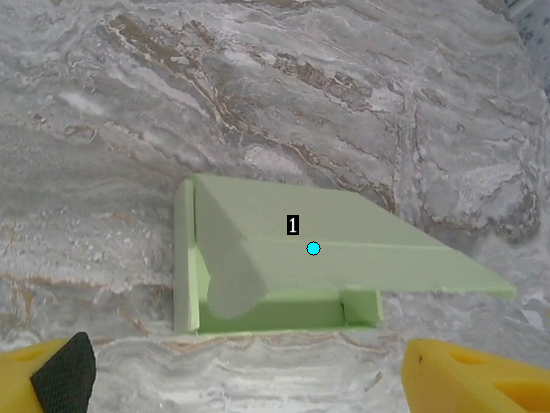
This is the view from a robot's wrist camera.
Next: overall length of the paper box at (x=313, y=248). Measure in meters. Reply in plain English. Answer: I'd put the paper box at (x=313, y=248) at 0.183 m.
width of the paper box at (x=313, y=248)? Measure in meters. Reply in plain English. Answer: My estimate is 0.111 m.
